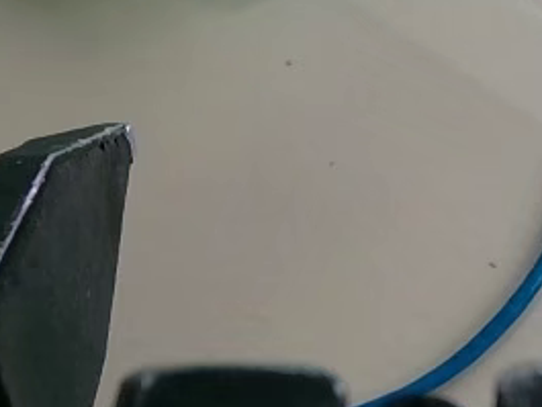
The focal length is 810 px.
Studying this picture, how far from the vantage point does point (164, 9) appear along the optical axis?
0.988 ft

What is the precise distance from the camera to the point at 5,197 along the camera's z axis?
0.240 ft

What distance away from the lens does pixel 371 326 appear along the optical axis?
0.734 feet

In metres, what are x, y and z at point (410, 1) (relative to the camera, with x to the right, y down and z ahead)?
(0.054, -0.078, 0.304)

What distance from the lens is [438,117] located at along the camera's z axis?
0.270 metres

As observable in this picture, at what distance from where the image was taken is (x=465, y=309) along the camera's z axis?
0.742 ft

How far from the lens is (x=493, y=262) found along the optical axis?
0.776ft

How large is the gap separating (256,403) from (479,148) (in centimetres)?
22.3

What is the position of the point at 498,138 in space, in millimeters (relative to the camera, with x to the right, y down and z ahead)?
(76, -22, 266)

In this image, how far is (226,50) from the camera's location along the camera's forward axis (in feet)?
0.954

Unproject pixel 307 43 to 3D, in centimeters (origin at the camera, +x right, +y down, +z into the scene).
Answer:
(1.4, -5.9, 29.3)

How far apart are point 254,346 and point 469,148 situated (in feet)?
0.326

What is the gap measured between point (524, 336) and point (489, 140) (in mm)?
72

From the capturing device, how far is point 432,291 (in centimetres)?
22.9

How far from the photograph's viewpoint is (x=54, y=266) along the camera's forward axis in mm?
75
